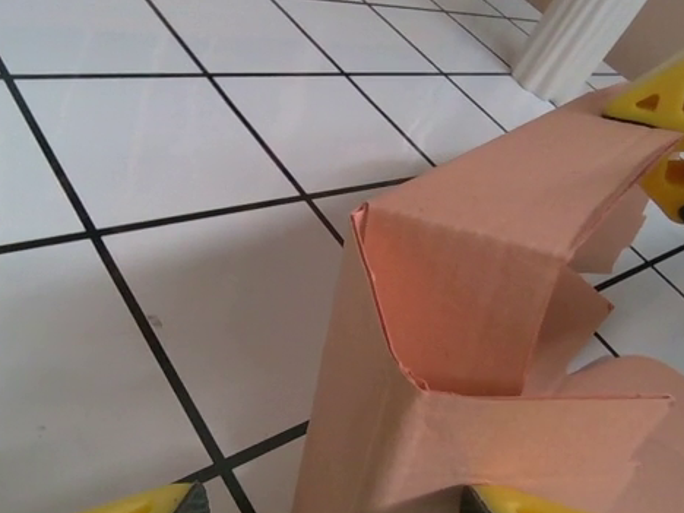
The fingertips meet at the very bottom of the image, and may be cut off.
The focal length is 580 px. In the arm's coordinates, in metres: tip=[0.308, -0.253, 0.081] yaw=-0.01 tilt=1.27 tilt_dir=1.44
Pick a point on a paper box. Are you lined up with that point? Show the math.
Paper box: pixel (464, 313)
Where the gripper would land if it went straight down: (334, 512)
Gap right in the image ≈ 0.014 m
Gap up in the image ≈ 0.026 m
Image right, in the arm's axes = (cos(yaw), sin(yaw)) = (cos(-0.01), sin(-0.01)) = (1.000, -0.010)
Image up, in the arm's axes = (-sin(yaw), cos(yaw)) = (0.010, 1.000)
Move = gap right · image right + gap up · image up = 0.014 · (1.000, -0.010) + 0.026 · (0.010, 1.000) = (0.014, 0.026) m
New position = tip + move = (0.308, -0.253) + (0.014, 0.026) = (0.322, -0.227) m
Length of the move = √(0.014² + 0.026²) = 0.030 m
Lined up (within 0.02 m)? 0.030 ≥ 0.02, so no
